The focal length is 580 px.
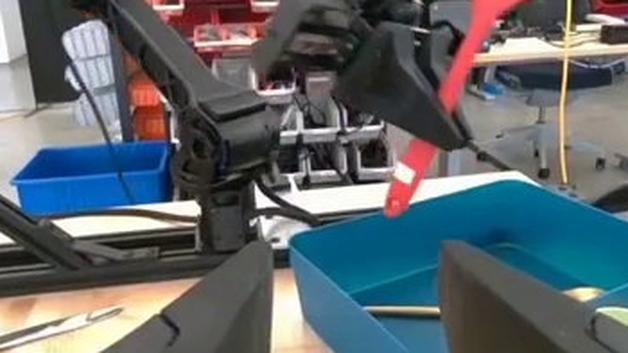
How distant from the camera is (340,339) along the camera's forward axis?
1.356 feet

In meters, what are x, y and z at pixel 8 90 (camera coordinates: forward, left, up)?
(4.392, 2.378, 0.670)

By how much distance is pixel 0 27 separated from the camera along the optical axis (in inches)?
185.52

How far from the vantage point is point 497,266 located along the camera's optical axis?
9.3cm

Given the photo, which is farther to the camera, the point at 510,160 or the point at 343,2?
the point at 510,160

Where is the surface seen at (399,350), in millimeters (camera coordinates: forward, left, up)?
(338, -49, -100)

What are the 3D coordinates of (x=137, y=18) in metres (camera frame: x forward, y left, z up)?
(0.549, 0.171, 0.153)

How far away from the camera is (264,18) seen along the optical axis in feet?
7.01

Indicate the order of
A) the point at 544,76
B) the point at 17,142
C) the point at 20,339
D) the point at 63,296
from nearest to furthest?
the point at 20,339 → the point at 63,296 → the point at 544,76 → the point at 17,142

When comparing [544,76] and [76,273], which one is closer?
[76,273]

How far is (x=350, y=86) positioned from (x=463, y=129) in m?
0.07

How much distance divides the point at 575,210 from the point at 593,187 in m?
2.60

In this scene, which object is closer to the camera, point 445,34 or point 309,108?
point 445,34

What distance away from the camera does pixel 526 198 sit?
54.9cm

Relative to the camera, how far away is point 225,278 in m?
0.09

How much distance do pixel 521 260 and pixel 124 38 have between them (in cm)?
43.6

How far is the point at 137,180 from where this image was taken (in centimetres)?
214.1

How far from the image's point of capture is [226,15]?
2.13m

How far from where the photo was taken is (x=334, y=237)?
490 millimetres

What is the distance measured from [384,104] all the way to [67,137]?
361.4 centimetres

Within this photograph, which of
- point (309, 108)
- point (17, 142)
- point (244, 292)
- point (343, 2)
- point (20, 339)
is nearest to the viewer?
point (244, 292)

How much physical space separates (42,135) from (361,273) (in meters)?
3.59

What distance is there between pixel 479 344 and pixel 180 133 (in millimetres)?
455
